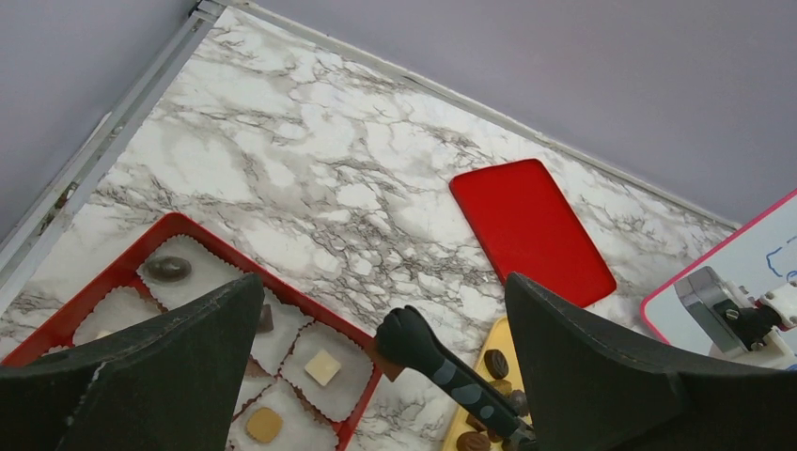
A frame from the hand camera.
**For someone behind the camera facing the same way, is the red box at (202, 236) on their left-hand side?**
yes

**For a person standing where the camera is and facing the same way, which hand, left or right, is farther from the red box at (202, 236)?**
right

